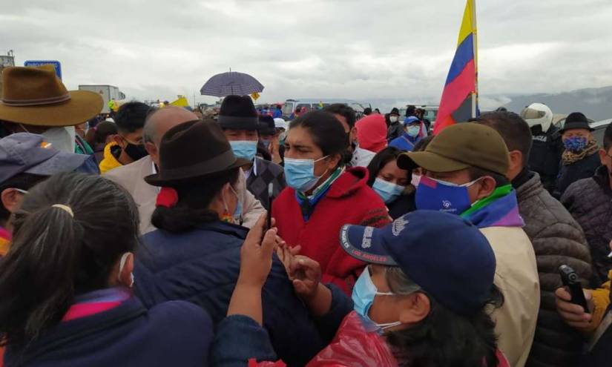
the blue baseball cap at (430, 255) len	28 cm
max dimension of the olive baseball cap at (461, 150)	28 cm
measured depth of the blue baseball cap at (430, 255)	98 cm
farther from camera (the olive baseball cap at (461, 150) vs the light blue face mask at (368, 298))	the olive baseball cap
